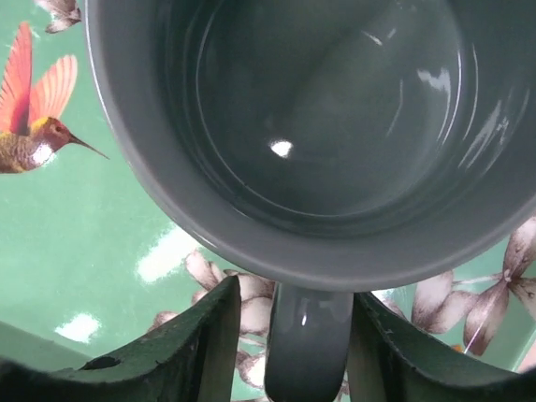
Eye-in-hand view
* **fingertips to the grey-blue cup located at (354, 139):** 6 cm
